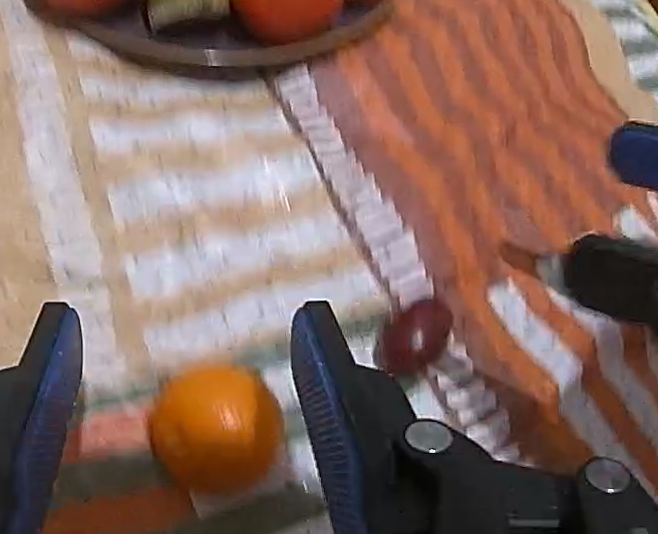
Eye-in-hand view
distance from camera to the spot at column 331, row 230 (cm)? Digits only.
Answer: 21
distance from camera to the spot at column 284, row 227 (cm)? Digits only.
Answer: 20
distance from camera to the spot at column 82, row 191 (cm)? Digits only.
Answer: 18
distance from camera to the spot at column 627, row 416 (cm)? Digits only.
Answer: 19
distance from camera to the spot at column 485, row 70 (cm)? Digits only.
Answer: 27
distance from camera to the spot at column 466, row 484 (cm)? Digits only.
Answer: 8
